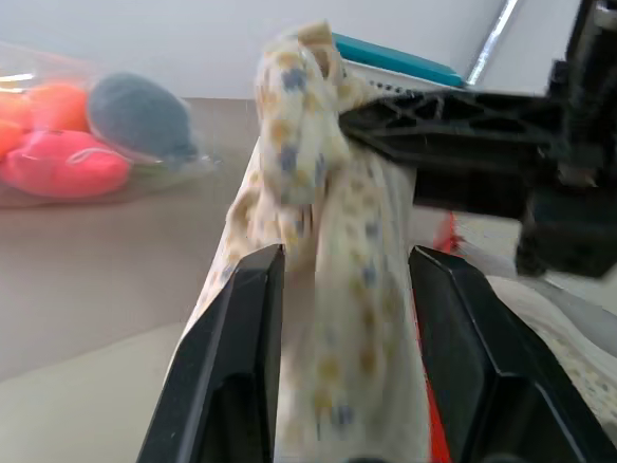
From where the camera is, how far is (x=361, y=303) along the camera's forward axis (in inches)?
4.39

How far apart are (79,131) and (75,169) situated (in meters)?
0.028

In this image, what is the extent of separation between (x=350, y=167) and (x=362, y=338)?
0.050 m

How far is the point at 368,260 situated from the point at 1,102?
0.266 meters

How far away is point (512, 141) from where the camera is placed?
120mm

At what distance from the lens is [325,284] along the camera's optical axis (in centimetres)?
11.5

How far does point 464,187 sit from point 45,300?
0.771ft

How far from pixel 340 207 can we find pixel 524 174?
0.183 ft

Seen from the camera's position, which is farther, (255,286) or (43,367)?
(43,367)

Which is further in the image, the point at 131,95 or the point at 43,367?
the point at 131,95

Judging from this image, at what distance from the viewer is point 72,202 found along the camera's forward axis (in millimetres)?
307

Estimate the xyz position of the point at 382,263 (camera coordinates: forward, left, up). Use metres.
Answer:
(0.120, -0.021, -0.009)

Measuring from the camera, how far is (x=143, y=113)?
30.7cm

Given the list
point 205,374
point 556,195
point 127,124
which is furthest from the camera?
point 127,124

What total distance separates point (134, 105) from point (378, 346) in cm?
27.5

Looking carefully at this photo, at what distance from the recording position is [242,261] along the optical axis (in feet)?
0.307

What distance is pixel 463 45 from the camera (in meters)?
0.922

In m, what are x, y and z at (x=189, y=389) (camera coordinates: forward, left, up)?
(0.061, 0.018, -0.023)

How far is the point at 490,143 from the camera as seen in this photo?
0.401ft

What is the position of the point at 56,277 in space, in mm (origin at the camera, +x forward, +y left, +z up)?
(257, 156, -29)

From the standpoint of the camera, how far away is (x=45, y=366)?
0.210 metres

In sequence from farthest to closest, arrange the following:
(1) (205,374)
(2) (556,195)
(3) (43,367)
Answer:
(3) (43,367) → (2) (556,195) → (1) (205,374)

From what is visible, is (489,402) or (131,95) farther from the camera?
(131,95)
